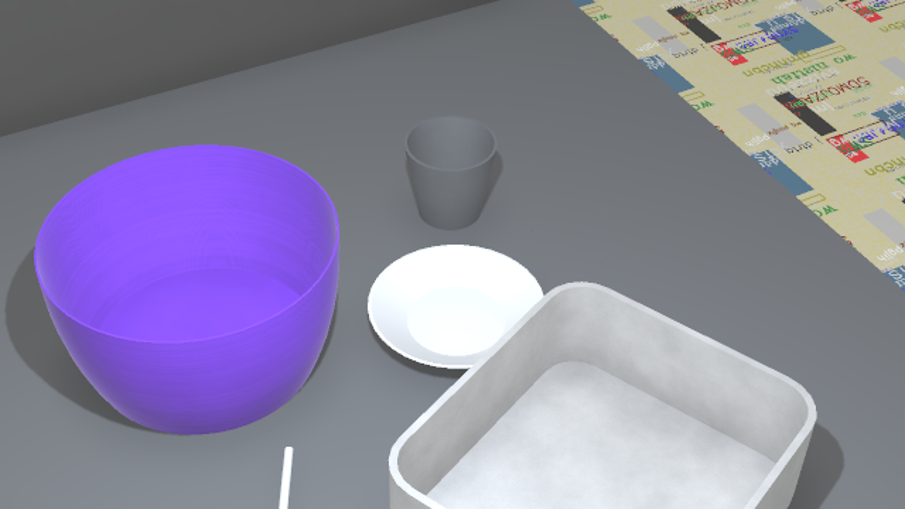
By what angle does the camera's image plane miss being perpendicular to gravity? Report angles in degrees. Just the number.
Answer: 48
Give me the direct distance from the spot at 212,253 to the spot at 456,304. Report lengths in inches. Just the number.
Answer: 9
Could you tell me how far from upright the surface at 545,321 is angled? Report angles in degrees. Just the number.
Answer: 0
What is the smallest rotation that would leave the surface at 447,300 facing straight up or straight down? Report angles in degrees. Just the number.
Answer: 0
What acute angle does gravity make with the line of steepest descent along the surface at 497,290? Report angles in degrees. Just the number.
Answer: 62
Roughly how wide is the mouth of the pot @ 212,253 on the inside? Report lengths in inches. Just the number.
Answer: 9
